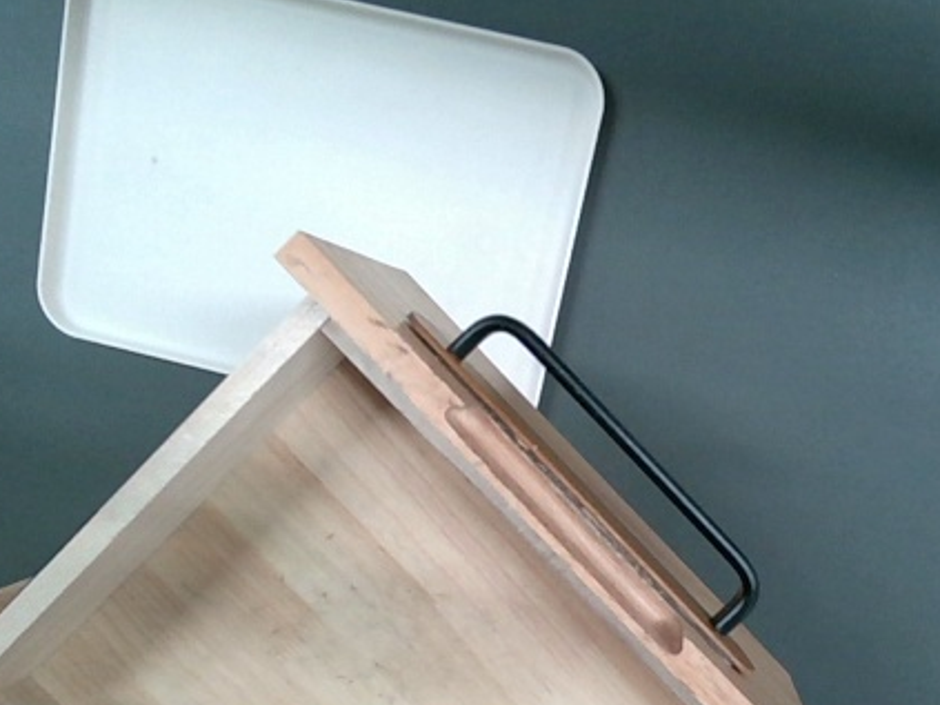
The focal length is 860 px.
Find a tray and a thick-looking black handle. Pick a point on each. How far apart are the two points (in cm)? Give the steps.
Tray: pixel (232, 112), depth ≈ 59.7 cm
Thick-looking black handle: pixel (498, 323), depth ≈ 35.0 cm
Gap across the image ≈ 28.8 cm
Depth gap = 59.7 − 35.0 = 24.7 cm
Distance = √(gap across the image² + depth gap²) = √(28.8² + 24.7²) = 37.9 cm
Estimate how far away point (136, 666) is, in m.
0.45
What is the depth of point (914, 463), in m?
0.60
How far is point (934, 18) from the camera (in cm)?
54.7
